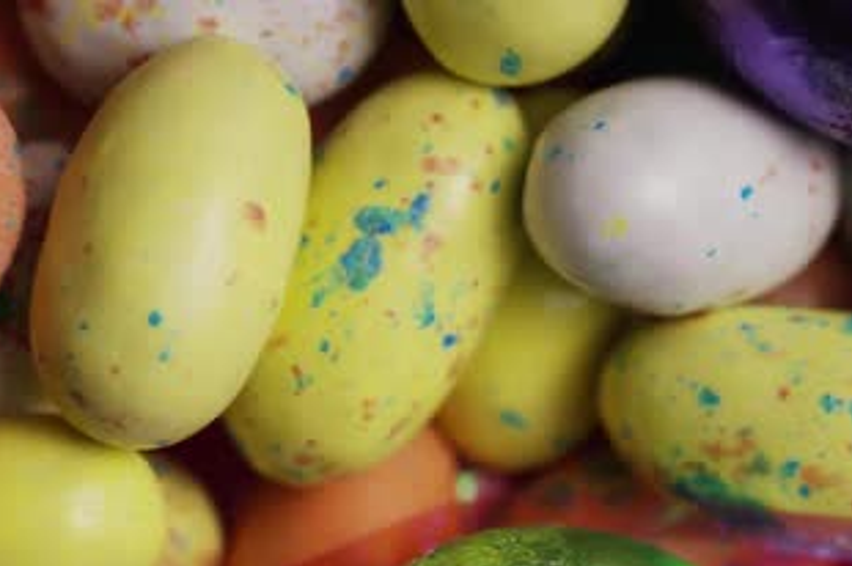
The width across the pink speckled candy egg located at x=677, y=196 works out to 13 mm.
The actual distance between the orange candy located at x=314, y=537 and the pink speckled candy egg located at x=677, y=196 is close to 30 mm.
